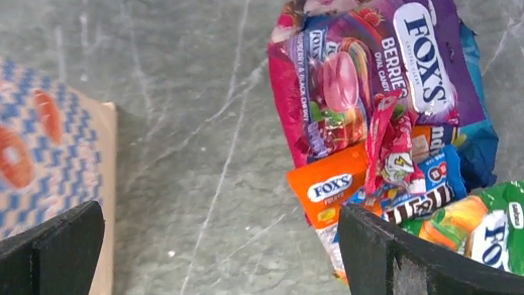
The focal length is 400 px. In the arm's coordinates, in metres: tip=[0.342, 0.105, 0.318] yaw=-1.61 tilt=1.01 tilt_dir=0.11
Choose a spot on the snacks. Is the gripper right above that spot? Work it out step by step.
Snacks: pixel (391, 98)
Where the gripper would land: (295, 206)
Gap right in the picture ≈ 0.090 m
Gap up in the picture ≈ 0.092 m
Picture right, in the arm's axes = (cos(yaw), sin(yaw)) = (cos(-1.61), sin(-1.61)) = (-0.039, -0.999)
Picture up, in the arm's axes = (-sin(yaw), cos(yaw)) = (0.999, -0.039)
Move = gap right × picture right + gap up × picture up = 0.090 × (-0.039, -0.999) + 0.092 × (0.999, -0.039) = (0.088, -0.093) m
New position = tip + move = (0.342, 0.105) + (0.088, -0.093) = (0.430, 0.012) m
Distance to move = √(0.088² + (-0.093)²) = 0.128 m
Lined up (within 0.02 m)? 0.128 ≥ 0.02, so no
